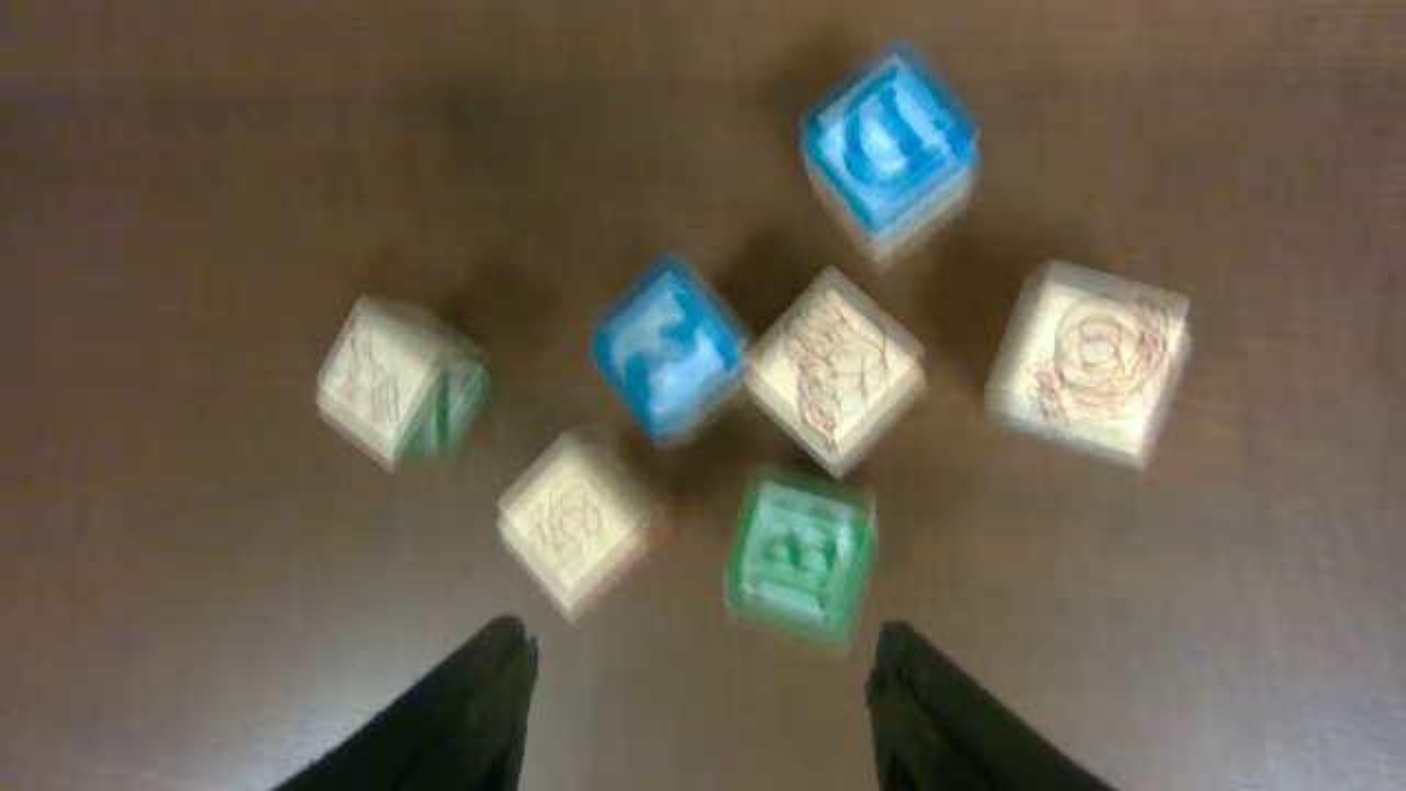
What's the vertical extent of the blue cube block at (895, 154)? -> 1.3 in
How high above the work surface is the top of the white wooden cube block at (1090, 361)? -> 1.3 in
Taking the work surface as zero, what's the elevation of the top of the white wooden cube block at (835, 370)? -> 1.3 in
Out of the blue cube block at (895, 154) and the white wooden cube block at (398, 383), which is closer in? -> The blue cube block
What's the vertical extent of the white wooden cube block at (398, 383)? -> 1.2 in
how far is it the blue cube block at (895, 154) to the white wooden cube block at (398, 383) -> 5.6 in
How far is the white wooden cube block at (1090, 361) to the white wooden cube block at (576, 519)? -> 4.9 in
